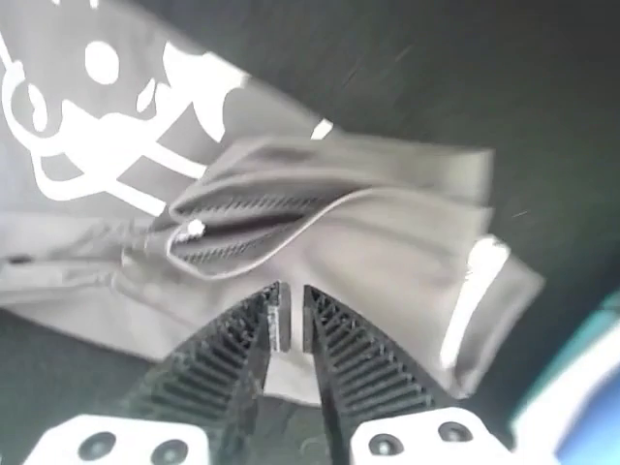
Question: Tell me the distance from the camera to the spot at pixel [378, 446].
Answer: 0.070 m.

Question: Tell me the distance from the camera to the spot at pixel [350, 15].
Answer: 0.195 m.

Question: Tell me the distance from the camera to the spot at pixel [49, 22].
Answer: 0.183 m.

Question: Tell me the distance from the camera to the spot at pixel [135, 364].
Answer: 0.184 m.

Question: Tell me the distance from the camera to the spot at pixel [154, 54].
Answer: 0.189 m.

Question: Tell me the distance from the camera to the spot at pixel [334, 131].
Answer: 0.200 m.

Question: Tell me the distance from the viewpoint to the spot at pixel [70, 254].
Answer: 0.172 m.

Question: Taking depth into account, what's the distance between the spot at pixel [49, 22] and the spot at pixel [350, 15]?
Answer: 0.127 m.

